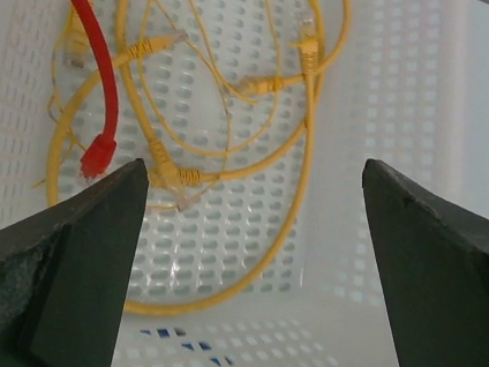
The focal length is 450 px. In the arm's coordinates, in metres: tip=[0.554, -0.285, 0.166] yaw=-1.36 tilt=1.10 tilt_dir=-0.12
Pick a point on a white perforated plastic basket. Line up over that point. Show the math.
White perforated plastic basket: at (405, 10)
Spot straight below the gripper: (132, 172)
Error right in the image ≈ 0.169 m
Error up in the image ≈ 0.110 m
Image right, in the arm's axes = (cos(yaw), sin(yaw)) = (cos(-1.36), sin(-1.36)) = (0.209, -0.978)
Image up, in the arm's axes = (-sin(yaw), cos(yaw)) = (0.978, 0.209)
Move = error right × image right + error up × image up = 0.169 × (0.209, -0.978) + 0.110 × (0.978, 0.209) = (0.143, -0.142) m
New position = tip + move = (0.554, -0.285) + (0.143, -0.142) = (0.697, -0.427) m
Distance to move = √(0.143² + (-0.142)²) = 0.202 m
Lined up to begin with (within 0.02 m)? 0.202 ≥ 0.02, so no
